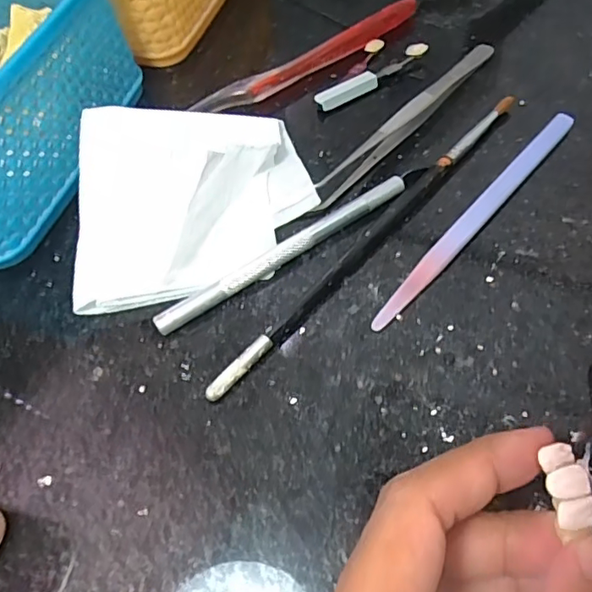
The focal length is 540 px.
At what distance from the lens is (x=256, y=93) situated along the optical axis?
26.8cm

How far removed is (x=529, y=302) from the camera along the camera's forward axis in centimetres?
20.1

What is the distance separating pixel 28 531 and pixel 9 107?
14.8 centimetres

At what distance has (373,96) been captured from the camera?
0.27 metres

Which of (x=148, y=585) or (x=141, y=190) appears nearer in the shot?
(x=148, y=585)

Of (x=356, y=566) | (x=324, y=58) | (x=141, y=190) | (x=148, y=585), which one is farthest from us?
(x=324, y=58)

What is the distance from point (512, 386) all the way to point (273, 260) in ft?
0.34

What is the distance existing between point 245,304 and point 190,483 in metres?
0.07

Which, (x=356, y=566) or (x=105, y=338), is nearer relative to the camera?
(x=356, y=566)

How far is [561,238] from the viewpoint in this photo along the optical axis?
212mm

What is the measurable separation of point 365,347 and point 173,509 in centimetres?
8.2

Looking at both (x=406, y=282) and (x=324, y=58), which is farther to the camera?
(x=324, y=58)

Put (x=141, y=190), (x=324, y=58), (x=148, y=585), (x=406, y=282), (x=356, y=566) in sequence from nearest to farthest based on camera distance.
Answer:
(x=356, y=566) → (x=148, y=585) → (x=406, y=282) → (x=141, y=190) → (x=324, y=58)

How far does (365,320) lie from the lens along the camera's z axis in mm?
207

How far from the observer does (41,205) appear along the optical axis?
0.24 metres

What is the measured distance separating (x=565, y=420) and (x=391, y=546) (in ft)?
0.31

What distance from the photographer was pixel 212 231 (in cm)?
22.7

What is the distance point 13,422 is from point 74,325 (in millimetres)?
38

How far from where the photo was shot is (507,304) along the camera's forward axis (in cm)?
20.2

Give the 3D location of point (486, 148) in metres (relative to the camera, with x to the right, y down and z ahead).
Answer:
(0.089, -0.068, 0.239)

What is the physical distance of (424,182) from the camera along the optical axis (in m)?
0.23

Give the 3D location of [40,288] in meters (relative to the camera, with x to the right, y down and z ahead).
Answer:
(-0.102, -0.004, 0.234)

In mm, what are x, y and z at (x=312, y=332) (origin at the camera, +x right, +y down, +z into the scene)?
(7, 14, 209)
